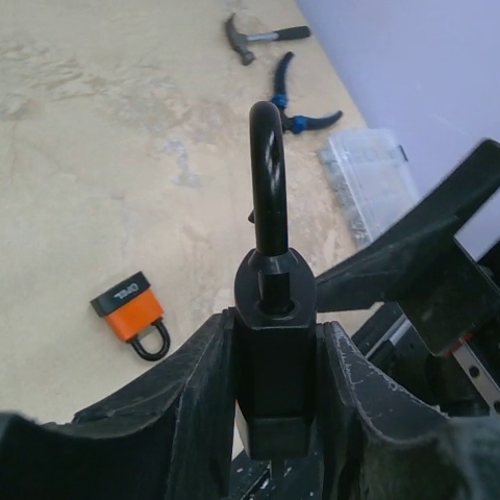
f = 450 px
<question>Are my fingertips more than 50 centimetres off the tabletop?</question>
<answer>no</answer>
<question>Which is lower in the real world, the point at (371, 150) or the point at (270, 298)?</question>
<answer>point at (371, 150)</answer>
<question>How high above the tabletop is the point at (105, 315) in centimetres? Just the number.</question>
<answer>1.6</answer>
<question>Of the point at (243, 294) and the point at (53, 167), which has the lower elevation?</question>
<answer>point at (53, 167)</answer>
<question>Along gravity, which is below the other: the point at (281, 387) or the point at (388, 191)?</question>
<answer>point at (388, 191)</answer>
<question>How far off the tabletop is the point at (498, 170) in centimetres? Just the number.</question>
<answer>30.2</answer>
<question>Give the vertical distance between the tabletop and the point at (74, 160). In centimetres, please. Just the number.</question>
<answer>0.0</answer>
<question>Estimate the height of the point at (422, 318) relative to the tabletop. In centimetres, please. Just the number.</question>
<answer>23.9</answer>
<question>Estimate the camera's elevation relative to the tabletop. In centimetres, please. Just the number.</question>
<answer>38.0</answer>
